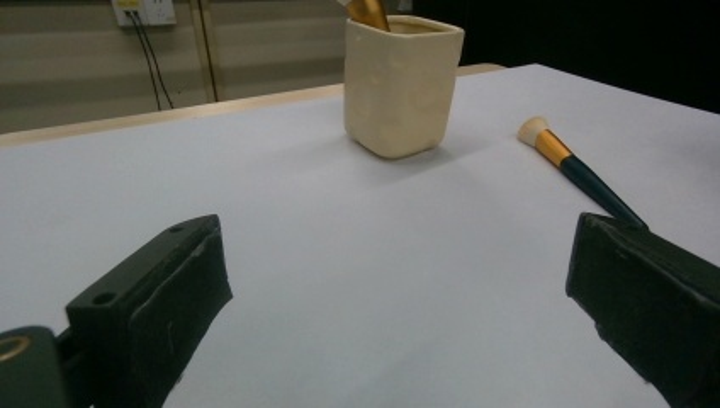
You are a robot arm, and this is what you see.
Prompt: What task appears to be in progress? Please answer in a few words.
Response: Placing brushes into a holder

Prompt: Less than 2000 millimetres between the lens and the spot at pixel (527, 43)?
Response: Yes.

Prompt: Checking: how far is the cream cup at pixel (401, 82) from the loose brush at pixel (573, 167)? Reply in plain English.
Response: From the cream cup at pixel (401, 82) to the loose brush at pixel (573, 167) it is 169 millimetres.

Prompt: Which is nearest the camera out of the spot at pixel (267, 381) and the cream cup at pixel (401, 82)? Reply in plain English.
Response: Between the spot at pixel (267, 381) and the cream cup at pixel (401, 82), the one more in the foreground is the spot at pixel (267, 381).

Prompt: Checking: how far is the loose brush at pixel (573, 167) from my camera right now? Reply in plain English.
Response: From the lens, the loose brush at pixel (573, 167) is about 321 millimetres away.

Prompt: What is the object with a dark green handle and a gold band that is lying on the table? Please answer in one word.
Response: Brush

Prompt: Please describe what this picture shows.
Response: Two dark gripper jaws are open over a white tabletop, on which a cream holder stands with a brush lying to its right.

